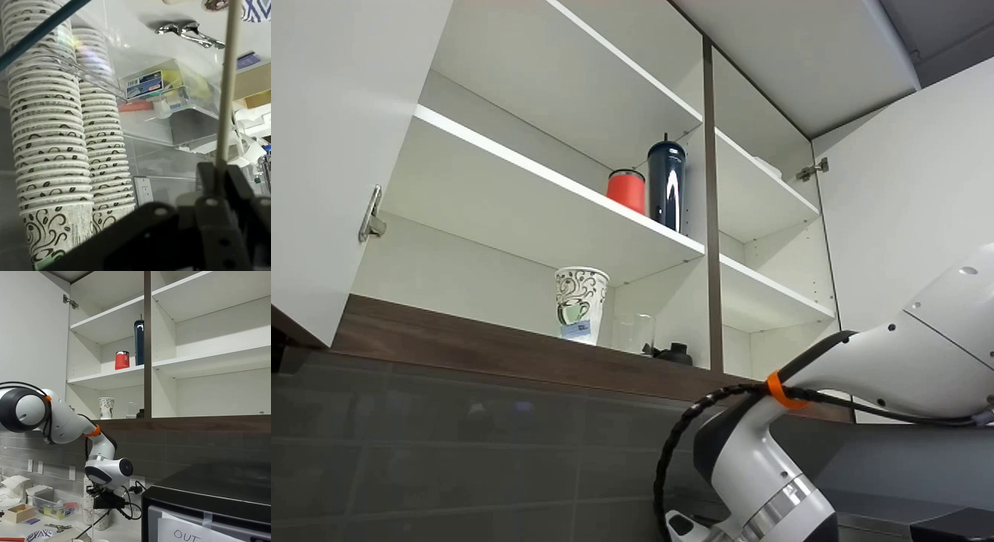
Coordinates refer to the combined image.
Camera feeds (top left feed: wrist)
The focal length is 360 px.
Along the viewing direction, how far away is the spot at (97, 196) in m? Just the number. 0.498
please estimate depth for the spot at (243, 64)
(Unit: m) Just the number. 0.785
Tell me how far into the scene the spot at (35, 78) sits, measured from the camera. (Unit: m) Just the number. 0.426
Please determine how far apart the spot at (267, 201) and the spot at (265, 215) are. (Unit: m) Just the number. 0.010
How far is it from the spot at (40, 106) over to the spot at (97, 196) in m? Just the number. 0.152
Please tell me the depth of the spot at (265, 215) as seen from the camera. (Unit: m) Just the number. 0.116
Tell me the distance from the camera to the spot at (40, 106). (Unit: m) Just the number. 0.418
